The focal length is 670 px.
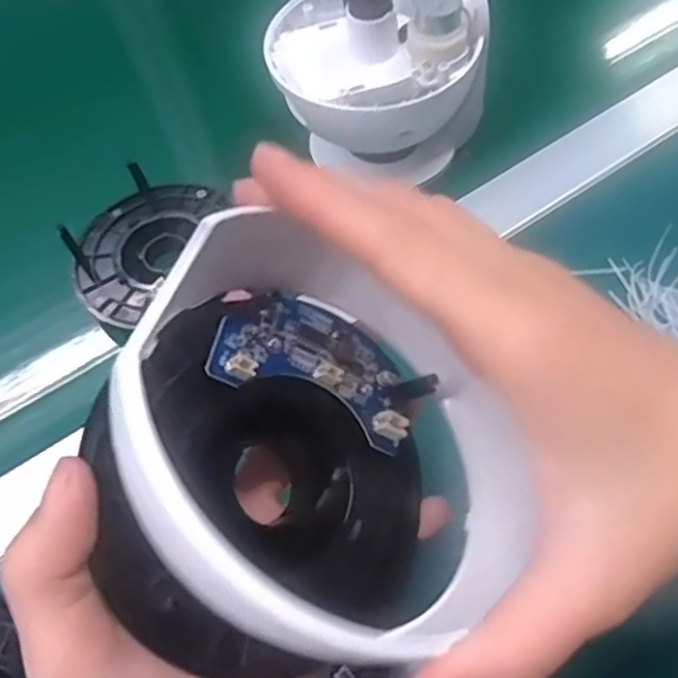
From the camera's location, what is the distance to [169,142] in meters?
0.841

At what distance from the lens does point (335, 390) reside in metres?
0.201

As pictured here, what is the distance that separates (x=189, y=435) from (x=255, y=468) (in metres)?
0.042

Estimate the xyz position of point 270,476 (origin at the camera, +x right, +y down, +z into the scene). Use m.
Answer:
(-0.022, 0.045, 0.217)

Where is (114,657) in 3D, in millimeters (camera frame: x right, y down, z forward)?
(-52, 74, 155)

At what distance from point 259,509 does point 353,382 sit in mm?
50

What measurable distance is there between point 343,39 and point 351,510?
0.973 ft

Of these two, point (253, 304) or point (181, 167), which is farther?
point (181, 167)

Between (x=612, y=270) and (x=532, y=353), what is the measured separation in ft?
0.843

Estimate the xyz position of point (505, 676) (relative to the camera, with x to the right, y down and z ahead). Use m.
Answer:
(0.033, 0.068, 0.129)

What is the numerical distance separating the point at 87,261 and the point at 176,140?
476 mm

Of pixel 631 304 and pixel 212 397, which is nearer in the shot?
pixel 212 397

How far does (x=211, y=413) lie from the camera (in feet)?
0.618

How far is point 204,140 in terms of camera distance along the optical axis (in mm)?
814

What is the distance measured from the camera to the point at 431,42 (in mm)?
363

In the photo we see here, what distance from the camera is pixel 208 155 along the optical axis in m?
0.827

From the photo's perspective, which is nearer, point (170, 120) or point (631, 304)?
point (631, 304)

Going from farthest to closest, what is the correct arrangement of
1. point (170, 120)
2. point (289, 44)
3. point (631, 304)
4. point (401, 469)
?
point (170, 120), point (289, 44), point (631, 304), point (401, 469)

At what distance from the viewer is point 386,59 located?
0.383 meters

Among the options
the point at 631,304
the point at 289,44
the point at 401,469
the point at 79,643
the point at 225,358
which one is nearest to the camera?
the point at 79,643

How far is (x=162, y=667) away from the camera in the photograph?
16.1 cm

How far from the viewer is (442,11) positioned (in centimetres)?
35.0
